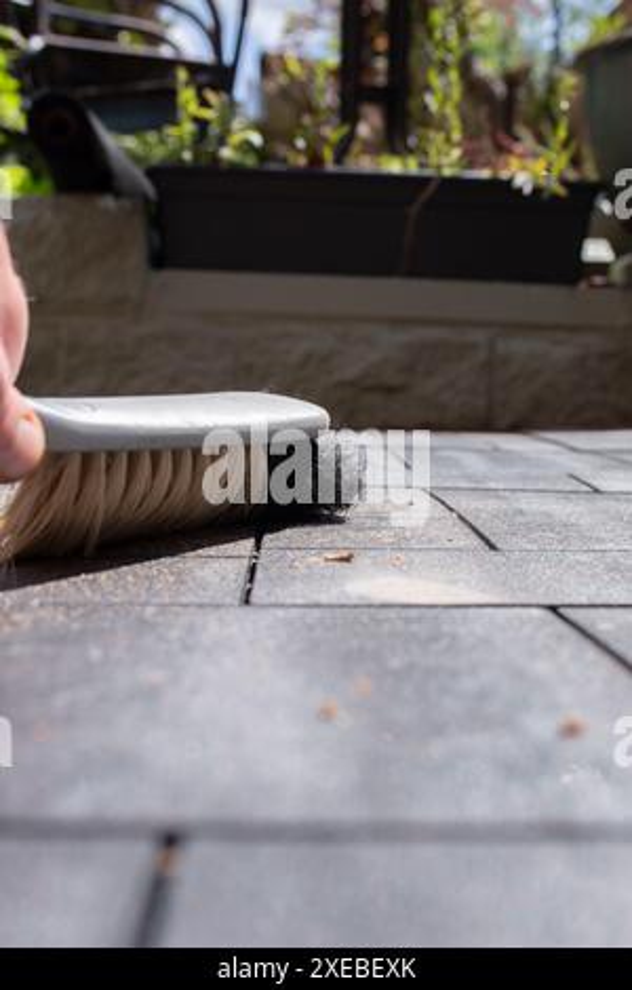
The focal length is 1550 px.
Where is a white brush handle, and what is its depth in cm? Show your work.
Position in the image: (169, 420)
Opposite edges: (45, 426), (327, 413)
Size in the image = √((327 - 45)² + (426 - 413)²) = 282 px
True size ≈ 15.0 cm
Distance = focal length × true size / size in the image = 1550 × 15.0 / 282 = 82.4 cm
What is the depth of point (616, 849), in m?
0.589
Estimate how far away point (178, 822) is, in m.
0.595
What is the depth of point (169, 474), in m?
0.839
